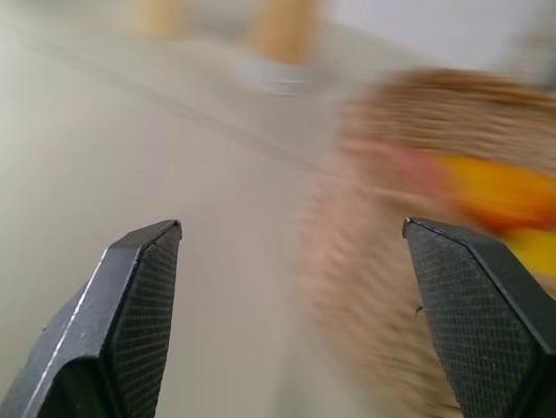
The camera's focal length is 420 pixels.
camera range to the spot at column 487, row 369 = 0.07 meters
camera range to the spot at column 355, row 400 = 0.19 meters
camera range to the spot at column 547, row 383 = 0.06 meters
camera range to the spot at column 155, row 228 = 0.09 meters
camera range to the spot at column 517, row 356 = 0.06 meters
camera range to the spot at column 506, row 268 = 0.07 meters
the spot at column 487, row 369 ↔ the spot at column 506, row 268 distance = 0.02 meters
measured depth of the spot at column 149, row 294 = 0.07 meters
